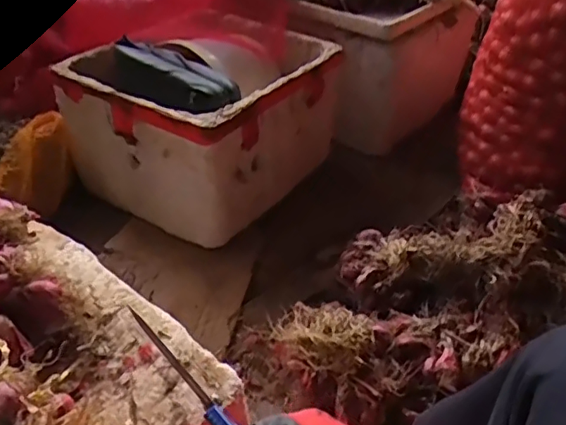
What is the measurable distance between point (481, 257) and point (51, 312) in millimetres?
727

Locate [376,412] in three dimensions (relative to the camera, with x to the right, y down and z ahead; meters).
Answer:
(0.140, 0.299, 0.836)

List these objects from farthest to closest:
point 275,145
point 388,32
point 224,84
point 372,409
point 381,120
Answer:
point 381,120
point 388,32
point 275,145
point 224,84
point 372,409

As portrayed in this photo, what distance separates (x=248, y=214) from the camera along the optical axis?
3.805 ft

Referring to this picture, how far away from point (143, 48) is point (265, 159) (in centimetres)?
32.9

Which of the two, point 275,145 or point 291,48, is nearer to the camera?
point 275,145

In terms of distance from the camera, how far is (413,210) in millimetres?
1470

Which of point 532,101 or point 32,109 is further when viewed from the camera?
point 32,109

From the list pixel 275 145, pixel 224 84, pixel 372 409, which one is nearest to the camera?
pixel 372 409

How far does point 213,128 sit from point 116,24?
1.549ft

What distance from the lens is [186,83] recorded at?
1.024 metres

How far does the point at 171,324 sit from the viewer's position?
0.621m

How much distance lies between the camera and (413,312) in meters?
1.024

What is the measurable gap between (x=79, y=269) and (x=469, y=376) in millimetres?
630

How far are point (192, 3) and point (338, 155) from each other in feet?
1.772

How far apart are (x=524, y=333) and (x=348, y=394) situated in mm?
393

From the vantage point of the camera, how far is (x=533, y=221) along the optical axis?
1026 millimetres

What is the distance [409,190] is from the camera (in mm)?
1484

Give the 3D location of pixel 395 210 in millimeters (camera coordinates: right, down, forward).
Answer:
(302, -7, 1497)

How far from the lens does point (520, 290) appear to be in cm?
97.7

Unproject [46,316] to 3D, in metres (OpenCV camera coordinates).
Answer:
(-0.241, 0.106, 0.570)

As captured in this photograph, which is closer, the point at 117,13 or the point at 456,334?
the point at 456,334

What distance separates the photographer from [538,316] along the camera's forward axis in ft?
3.271
